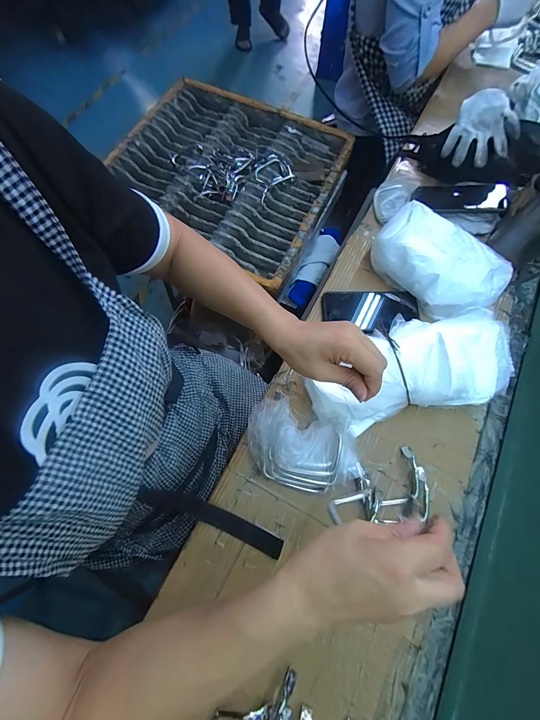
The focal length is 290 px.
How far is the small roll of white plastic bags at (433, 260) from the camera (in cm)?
51.1
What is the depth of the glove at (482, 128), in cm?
58.1
